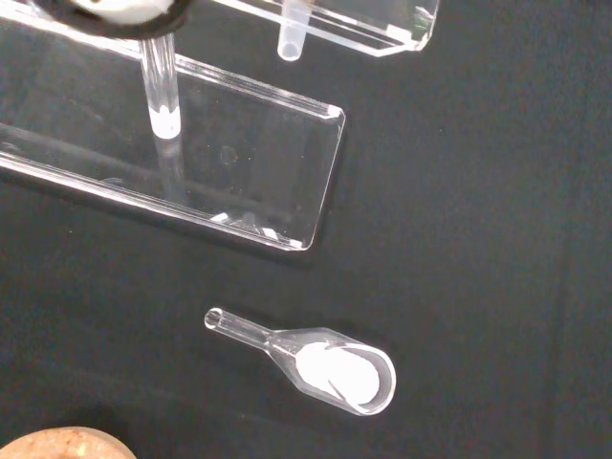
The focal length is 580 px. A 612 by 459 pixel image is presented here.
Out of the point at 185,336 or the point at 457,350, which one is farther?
the point at 457,350

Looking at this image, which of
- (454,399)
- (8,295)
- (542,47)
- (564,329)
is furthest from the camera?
(542,47)

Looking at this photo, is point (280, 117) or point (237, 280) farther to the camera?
point (280, 117)

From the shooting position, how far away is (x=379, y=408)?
304mm

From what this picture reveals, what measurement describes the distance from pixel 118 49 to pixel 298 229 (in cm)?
15.3

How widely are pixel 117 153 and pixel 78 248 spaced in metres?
0.058

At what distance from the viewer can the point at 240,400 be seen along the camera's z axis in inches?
12.07

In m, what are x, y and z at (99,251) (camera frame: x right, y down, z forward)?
(-0.112, 0.011, 0.316)

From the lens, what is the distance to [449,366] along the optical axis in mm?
333

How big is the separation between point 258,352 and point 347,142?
0.458ft

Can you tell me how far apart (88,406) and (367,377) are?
0.143m

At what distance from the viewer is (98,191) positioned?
325 millimetres

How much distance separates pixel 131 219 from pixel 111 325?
59 mm

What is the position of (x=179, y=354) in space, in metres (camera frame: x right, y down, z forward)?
(-0.068, 0.065, 0.308)

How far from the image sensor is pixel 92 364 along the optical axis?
0.980 ft

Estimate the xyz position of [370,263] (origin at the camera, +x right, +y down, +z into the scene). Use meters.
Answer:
(0.036, 0.019, 0.342)

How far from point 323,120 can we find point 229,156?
6.4cm

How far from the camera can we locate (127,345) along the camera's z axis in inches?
11.99

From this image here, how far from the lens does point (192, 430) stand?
298 millimetres

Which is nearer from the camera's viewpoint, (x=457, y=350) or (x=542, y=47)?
(x=457, y=350)

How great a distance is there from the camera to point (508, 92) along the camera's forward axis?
39.6cm

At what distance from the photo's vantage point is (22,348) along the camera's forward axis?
0.969 feet

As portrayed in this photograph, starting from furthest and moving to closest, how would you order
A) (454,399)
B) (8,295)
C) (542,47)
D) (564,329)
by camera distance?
(542,47) > (564,329) > (454,399) > (8,295)
